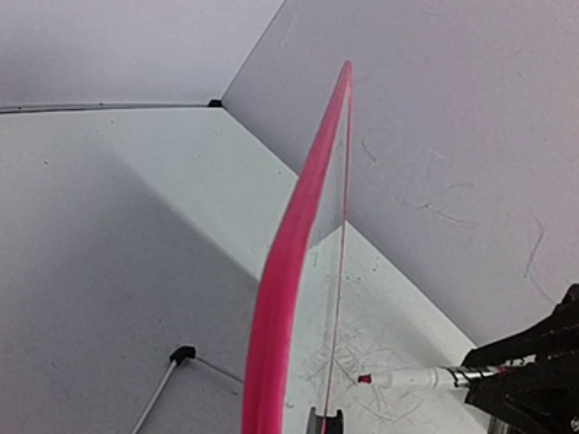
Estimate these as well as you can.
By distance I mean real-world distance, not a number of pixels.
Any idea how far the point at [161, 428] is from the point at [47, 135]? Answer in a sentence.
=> The estimated distance from the point at [47, 135] to the point at [161, 428] is 387 mm.
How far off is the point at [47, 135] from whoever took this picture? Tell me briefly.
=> The depth at the point at [47, 135] is 551 mm.
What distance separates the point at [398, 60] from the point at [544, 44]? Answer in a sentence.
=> The point at [544, 44] lies at a distance from the point at [398, 60] of about 252 mm.
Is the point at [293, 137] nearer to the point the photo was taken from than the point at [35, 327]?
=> no
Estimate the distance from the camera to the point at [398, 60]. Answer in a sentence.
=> Relative to the camera, the point at [398, 60] sits at a depth of 807 mm.
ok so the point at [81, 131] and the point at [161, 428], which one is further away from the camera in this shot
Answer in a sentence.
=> Of the point at [81, 131] and the point at [161, 428], the one with the larger depth is the point at [81, 131].
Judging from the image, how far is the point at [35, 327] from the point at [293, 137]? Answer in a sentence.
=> The direct distance between the point at [35, 327] and the point at [293, 137] works out to 652 mm.
